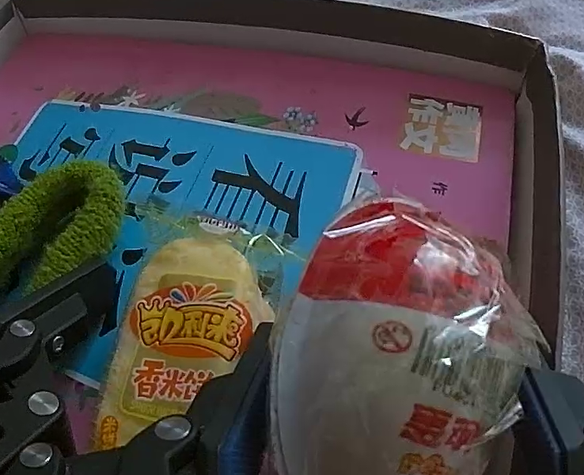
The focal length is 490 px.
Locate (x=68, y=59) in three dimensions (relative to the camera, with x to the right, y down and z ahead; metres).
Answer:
(-0.128, -0.093, 0.237)

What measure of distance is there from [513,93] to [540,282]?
0.323 feet

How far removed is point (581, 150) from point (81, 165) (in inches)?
7.74

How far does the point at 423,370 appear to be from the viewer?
2.88 inches

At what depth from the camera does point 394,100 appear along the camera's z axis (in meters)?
0.192

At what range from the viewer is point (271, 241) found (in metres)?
0.160

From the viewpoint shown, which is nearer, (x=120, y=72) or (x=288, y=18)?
(x=288, y=18)

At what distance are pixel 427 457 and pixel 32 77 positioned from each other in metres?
0.265

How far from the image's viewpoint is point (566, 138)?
0.173 m

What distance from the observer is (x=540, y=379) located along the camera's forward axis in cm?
8.1

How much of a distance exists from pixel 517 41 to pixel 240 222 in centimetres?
13.2

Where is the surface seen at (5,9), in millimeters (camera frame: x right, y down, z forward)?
(-184, -130, 236)

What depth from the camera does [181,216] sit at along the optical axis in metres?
0.175

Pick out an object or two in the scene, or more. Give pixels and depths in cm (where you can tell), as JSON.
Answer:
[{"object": "box", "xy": [547, 146], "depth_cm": 14.6}, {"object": "green ring", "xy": [35, 240]}]

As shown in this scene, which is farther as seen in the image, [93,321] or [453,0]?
[453,0]

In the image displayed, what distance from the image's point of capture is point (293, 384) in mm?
79

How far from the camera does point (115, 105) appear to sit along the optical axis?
0.212 metres

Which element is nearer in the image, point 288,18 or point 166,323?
point 166,323
